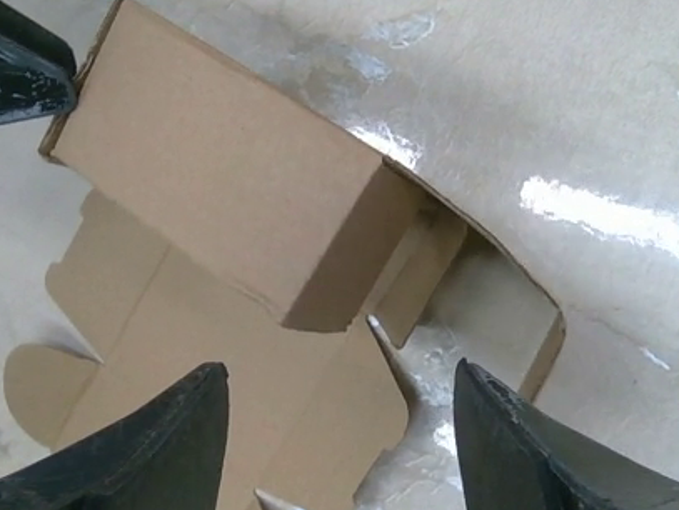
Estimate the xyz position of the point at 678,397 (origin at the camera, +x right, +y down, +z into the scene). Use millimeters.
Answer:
(130, 55, 247)

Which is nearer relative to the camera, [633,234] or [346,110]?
[633,234]

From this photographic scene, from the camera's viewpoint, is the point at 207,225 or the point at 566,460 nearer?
the point at 566,460

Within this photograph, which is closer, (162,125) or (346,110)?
(162,125)

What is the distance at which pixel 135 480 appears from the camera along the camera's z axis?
8.2 cm

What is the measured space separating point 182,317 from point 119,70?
0.137m

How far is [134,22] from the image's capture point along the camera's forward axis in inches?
8.34

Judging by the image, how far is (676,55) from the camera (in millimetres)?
252

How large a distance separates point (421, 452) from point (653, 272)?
120mm

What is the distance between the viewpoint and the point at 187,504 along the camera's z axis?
4.25 inches

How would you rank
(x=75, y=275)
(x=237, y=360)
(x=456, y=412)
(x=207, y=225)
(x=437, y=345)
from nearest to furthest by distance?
(x=456, y=412) < (x=207, y=225) < (x=437, y=345) < (x=237, y=360) < (x=75, y=275)

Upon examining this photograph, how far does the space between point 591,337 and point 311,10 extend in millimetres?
187

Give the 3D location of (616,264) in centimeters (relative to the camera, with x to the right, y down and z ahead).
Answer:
(10.9, 0.4, 25.7)

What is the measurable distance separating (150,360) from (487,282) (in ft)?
0.551

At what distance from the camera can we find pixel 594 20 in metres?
0.262

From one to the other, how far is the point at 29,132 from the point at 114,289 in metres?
0.099

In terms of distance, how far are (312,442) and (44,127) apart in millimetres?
217

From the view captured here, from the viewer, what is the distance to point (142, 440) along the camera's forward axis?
95 millimetres

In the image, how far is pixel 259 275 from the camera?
7.60 inches

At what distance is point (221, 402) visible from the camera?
140 millimetres

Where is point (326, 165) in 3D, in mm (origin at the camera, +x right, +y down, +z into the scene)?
(-4, -25, 188)

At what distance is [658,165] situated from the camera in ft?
0.830

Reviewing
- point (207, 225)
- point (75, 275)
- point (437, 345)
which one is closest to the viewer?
point (207, 225)
